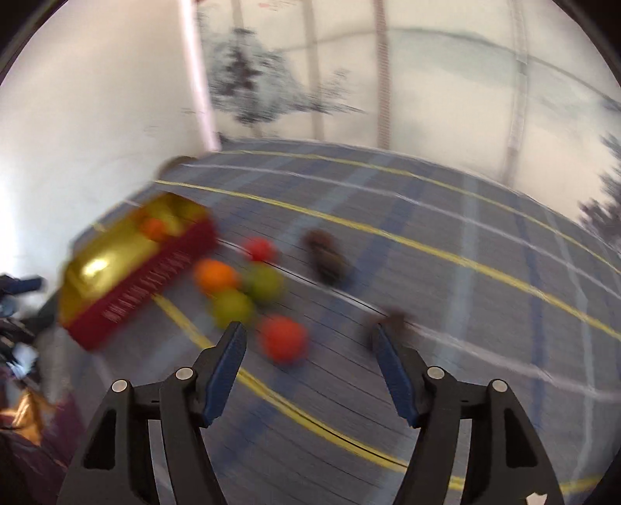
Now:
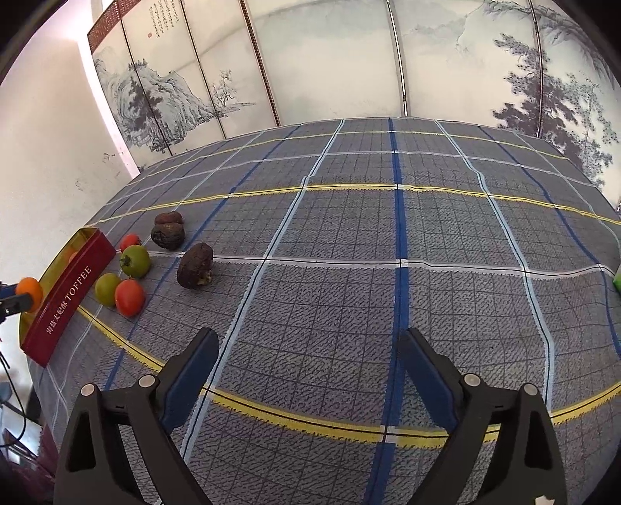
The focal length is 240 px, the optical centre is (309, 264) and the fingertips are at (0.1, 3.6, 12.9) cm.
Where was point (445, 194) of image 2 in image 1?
[564, 311]
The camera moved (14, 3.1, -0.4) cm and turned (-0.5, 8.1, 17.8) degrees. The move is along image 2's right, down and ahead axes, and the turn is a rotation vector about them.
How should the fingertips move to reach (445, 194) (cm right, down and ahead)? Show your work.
Same point in image 1: (564, 311)
Lens distortion: too large to triangulate
Depth by eye ≈ 20.6 cm
Right of the camera ≈ 13.7 cm
Down from the camera ≈ -7.1 cm
From the fingertips = (right, down, depth) - fingertips = (13.7, -7.1, 20.6) - (0.1, 3.6, 12.9) = (13.6, -10.7, 7.7) cm
Is that point where the fingertips would close? no
